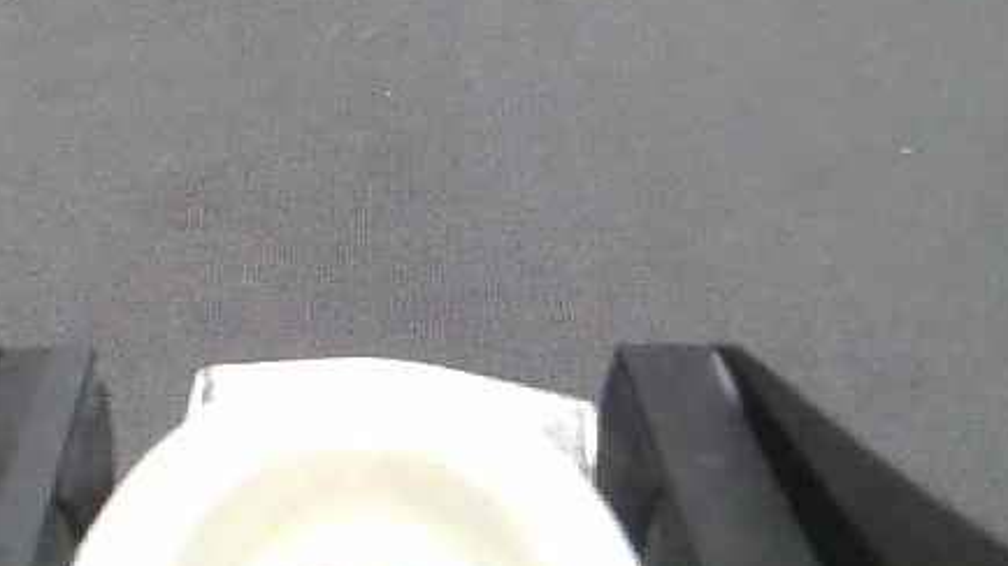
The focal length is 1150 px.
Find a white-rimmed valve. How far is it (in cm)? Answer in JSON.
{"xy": [354, 548], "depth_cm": 9.9}
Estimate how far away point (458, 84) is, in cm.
54.5
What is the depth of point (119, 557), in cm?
8.5
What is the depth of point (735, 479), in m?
0.088
